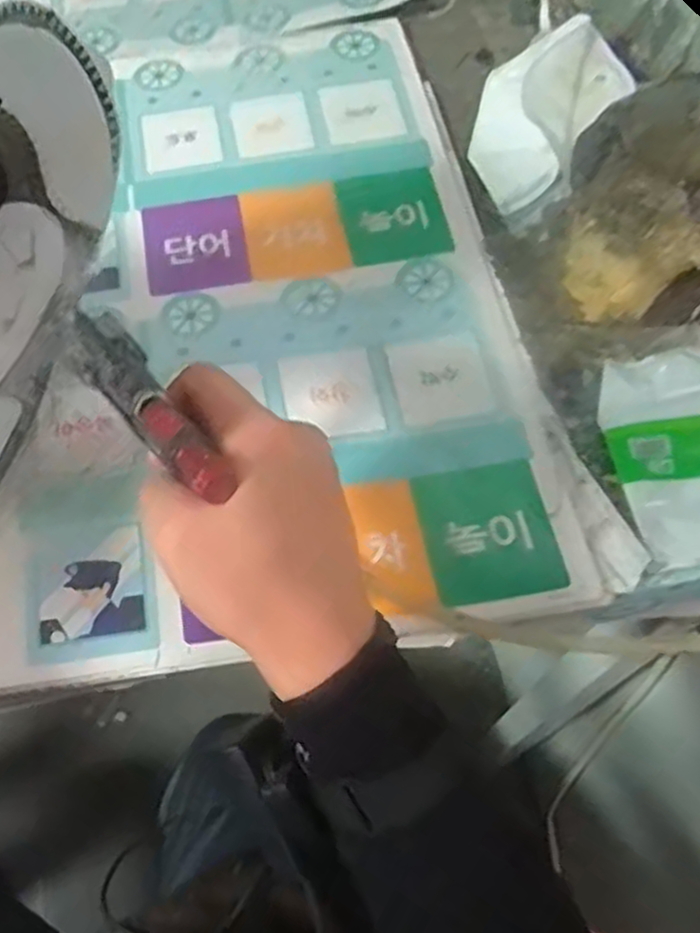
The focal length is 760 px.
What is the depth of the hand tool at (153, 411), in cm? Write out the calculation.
Opposite edges: (72, 317), (227, 501)
Actual size parallel to the image plane: about 9.2 cm
Size in the image = sqrt((227 - 72)^2 + (501 - 317)^2) = 241 px
Distance = focal length * actual size / size in the image = 760 * 9.2 / 241 = 29.0 cm
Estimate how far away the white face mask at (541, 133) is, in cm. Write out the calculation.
Opposite edges: (476, 175), (622, 63)
Actual size parallel to the image plane: about 13.1 cm
Size in the image = sqrt((622 - 476)^2 + (175 - 63)^2) = 184 px
Distance = focal length * actual size / size in the image = 760 * 13.1 / 184 = 54.1 cm
